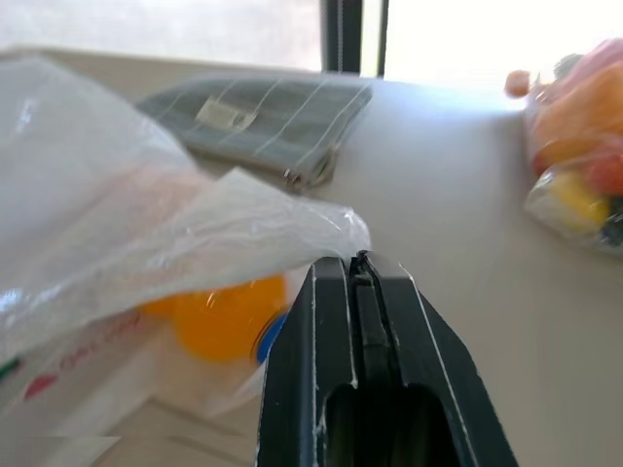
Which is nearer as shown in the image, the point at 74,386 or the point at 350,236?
the point at 350,236

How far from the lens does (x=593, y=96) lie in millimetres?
236

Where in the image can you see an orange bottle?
(225, 316)

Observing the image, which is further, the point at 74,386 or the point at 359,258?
the point at 74,386

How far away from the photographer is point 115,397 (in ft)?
0.513

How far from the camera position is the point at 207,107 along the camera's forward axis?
1.094ft

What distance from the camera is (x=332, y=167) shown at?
11.10 inches

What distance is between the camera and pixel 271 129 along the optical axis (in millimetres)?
309

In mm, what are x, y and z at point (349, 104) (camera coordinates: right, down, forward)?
(35, -104, 309)

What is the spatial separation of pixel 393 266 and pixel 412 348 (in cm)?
2.6

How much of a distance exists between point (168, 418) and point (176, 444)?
0.037 ft

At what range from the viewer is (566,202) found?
0.744 ft

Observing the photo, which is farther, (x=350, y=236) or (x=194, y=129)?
(x=194, y=129)

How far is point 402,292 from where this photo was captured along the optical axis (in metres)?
0.071

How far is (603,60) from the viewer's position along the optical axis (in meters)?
0.264

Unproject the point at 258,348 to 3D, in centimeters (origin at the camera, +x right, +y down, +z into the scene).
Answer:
(-1.7, 4.2, 13.9)

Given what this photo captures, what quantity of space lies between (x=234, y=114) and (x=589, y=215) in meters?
0.263

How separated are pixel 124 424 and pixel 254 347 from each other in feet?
0.229
